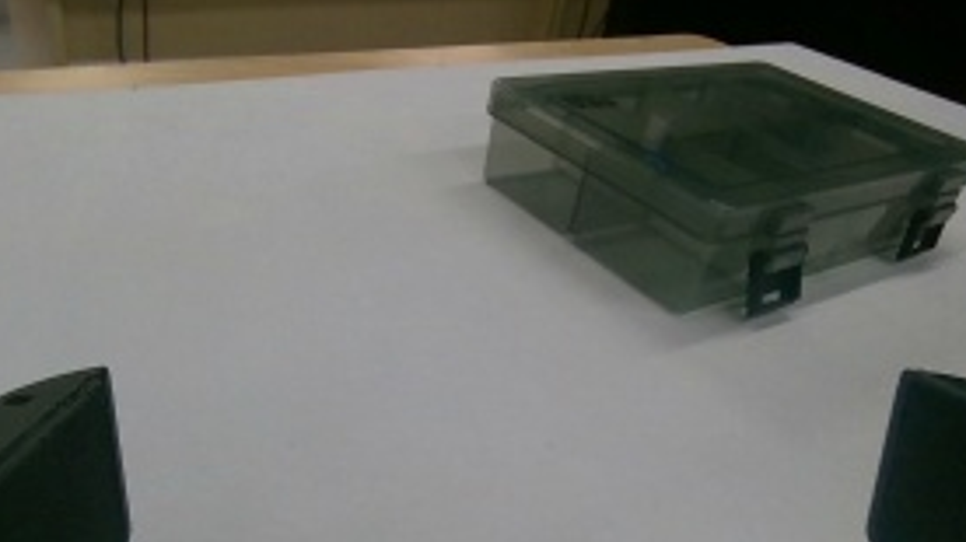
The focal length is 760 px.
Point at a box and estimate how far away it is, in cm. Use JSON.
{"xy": [729, 180], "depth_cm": 28.7}
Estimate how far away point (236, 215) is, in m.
0.308
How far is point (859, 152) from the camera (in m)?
0.339
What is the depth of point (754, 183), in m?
0.279
